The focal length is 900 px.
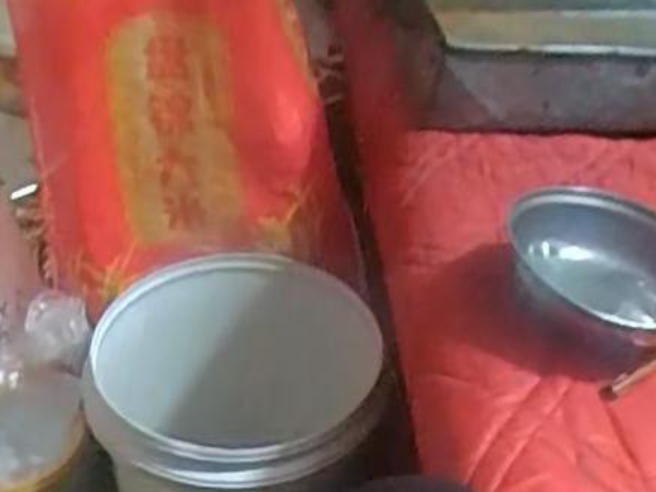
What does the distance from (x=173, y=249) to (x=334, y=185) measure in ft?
0.611

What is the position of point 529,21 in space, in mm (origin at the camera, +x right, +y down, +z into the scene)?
(210, -235, 939)

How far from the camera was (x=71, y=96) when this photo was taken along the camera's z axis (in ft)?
3.285

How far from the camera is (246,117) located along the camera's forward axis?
3.139ft

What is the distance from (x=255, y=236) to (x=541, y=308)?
0.477 m

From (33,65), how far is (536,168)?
23.63 inches

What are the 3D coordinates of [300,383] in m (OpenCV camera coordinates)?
(-0.031, 0.159, 1.050)

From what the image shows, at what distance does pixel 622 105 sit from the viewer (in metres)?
0.767

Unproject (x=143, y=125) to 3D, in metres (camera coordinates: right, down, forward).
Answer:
(-0.189, -0.124, 0.931)

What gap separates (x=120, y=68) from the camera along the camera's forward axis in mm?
885

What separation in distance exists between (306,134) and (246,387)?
12.25 inches

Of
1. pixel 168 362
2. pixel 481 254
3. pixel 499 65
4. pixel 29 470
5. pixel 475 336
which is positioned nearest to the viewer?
pixel 475 336

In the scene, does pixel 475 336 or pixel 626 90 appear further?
pixel 626 90

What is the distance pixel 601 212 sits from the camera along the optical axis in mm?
630

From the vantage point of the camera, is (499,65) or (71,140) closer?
(499,65)

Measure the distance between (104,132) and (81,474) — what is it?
13.75 inches

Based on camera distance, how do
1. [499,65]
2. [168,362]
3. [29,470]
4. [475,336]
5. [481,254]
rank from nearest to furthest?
[475,336] < [481,254] < [499,65] < [29,470] < [168,362]

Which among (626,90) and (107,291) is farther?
(107,291)

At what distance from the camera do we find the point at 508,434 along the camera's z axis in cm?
52.3

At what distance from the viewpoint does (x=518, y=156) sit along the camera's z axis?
799 millimetres

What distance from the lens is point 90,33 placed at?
3.053ft

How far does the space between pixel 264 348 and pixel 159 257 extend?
162mm

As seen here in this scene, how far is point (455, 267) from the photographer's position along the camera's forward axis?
2.201 ft
